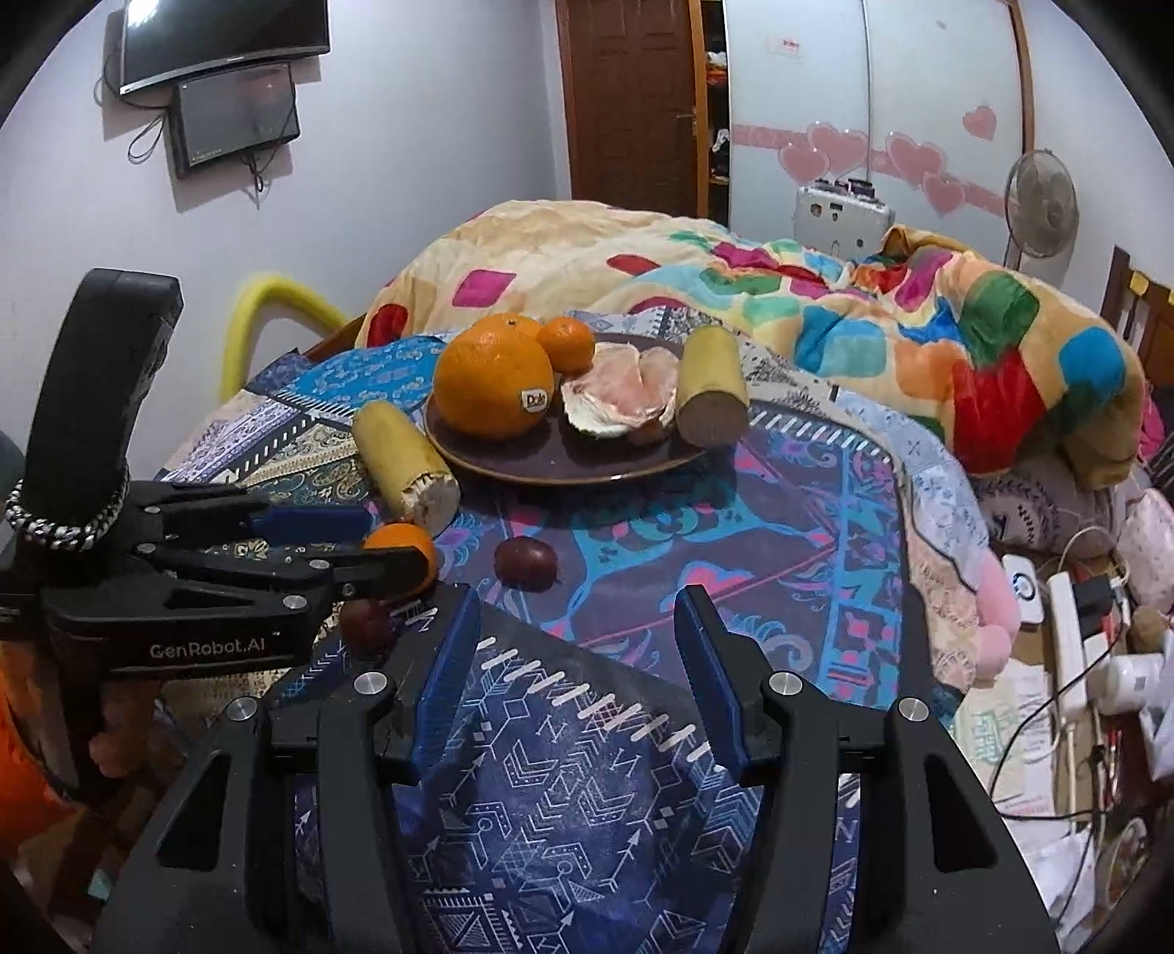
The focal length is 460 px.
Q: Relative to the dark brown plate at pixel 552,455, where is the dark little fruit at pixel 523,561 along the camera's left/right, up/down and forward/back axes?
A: 0.9 centimeters left, 4.8 centimeters down and 6.4 centimeters back
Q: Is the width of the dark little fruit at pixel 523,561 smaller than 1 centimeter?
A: no
